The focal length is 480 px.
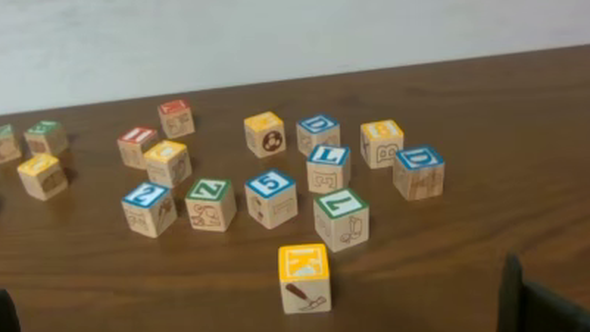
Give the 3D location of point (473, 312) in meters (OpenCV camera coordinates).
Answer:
(0.106, 0.088, 0.298)

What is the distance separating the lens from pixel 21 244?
38.0 cm

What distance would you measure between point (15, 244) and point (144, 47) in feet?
0.97

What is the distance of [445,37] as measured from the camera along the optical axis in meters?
0.61

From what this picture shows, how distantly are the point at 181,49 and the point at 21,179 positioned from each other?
24.2 cm

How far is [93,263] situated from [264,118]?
0.21 meters

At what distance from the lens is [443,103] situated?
0.53 meters

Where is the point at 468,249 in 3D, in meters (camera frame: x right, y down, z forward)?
(0.118, 0.057, 0.342)

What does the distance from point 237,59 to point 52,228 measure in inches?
12.16

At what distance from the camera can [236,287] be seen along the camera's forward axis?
1.069 ft

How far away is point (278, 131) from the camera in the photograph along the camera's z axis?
45.8cm

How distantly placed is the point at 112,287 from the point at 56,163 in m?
0.16

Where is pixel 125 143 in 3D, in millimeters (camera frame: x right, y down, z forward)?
(-165, -22, 451)

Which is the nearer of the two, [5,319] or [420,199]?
[5,319]

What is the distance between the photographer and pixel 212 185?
37.5cm

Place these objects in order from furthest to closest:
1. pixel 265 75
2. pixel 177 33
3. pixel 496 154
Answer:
pixel 265 75
pixel 177 33
pixel 496 154

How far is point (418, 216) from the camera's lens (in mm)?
374

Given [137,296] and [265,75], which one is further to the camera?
[265,75]

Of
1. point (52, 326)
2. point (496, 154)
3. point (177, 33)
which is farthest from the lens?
point (177, 33)

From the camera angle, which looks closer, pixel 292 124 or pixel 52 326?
pixel 52 326

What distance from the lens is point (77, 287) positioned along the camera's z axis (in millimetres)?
335

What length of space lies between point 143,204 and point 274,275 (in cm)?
11.6

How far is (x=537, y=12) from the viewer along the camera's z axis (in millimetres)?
601
